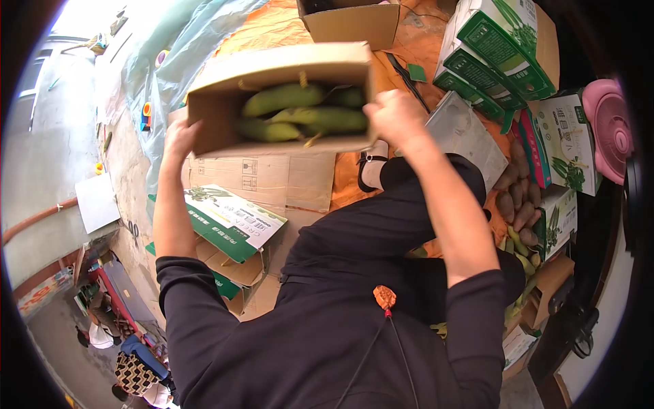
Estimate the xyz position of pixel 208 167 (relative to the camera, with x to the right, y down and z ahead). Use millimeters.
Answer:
(-464, -148, 765)

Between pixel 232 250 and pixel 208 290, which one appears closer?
pixel 208 290

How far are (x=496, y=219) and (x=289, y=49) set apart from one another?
107.0 centimetres

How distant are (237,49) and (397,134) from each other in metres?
0.807

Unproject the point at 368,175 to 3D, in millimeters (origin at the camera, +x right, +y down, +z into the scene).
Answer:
(139, -83, 607)

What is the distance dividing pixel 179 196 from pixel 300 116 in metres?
0.307

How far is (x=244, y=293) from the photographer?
0.562m

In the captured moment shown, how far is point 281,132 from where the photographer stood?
0.469 metres

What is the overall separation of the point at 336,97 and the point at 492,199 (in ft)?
2.364

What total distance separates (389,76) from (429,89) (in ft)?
0.481

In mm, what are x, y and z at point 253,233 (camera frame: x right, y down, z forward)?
(-189, 84, 558)

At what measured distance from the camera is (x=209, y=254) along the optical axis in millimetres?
587

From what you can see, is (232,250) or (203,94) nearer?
(203,94)

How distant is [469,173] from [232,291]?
0.624 meters

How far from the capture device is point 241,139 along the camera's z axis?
0.515m

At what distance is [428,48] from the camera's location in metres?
0.544

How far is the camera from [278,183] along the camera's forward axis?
2.444 ft

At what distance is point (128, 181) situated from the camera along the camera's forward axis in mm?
895

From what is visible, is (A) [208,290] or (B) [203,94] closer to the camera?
(A) [208,290]

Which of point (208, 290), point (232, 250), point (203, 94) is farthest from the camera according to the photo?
point (232, 250)

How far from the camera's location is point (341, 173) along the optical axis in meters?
0.711

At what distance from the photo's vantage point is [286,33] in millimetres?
598

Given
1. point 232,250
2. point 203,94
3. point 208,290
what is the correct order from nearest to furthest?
point 208,290 < point 203,94 < point 232,250
